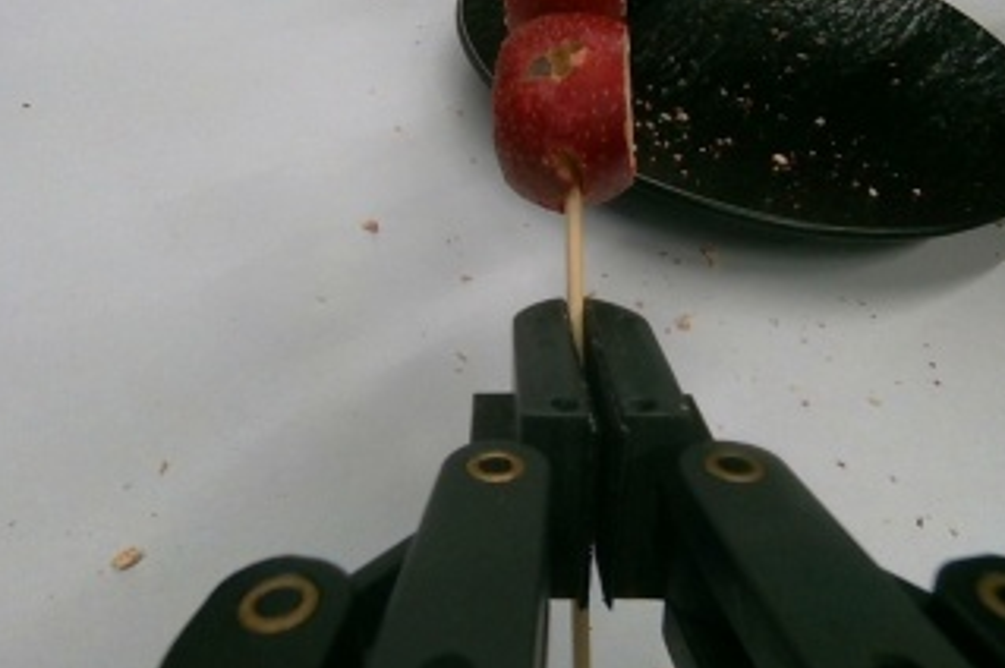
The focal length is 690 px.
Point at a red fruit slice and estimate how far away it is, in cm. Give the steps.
Location: (562, 67)
Edge pixels: (558, 17), (567, 193)
Size in the image = sqrt((567 - 558)**2 + (193 - 17)**2) = 176 px
Physical size ~ 2.6 cm
Depth = focal length * physical size / size in the image = 690 * 2.6 / 176 = 10.2 cm
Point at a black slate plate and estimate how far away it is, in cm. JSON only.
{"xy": [845, 118], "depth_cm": 23.9}
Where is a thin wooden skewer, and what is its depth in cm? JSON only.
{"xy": [574, 266], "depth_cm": 11.1}
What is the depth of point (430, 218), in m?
0.197
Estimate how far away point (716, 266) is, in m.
0.197
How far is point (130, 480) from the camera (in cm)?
13.9
